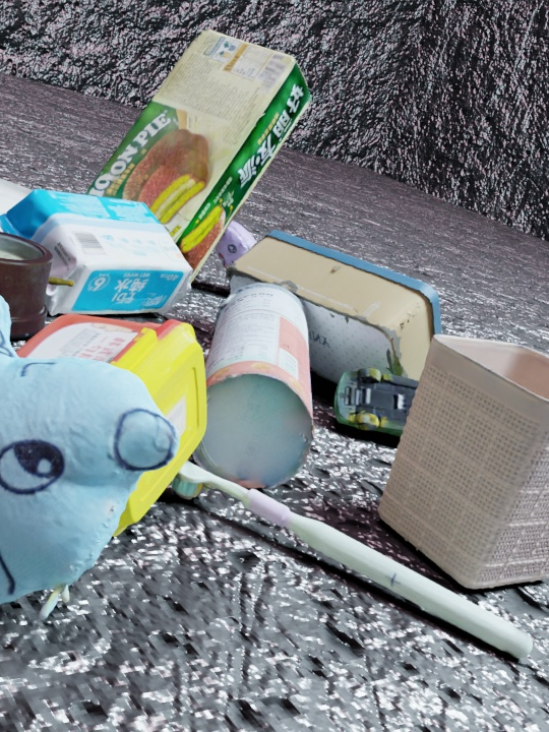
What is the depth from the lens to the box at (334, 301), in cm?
72.2
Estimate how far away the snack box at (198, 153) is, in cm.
86.0
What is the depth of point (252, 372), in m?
0.557
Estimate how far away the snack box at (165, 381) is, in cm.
43.6
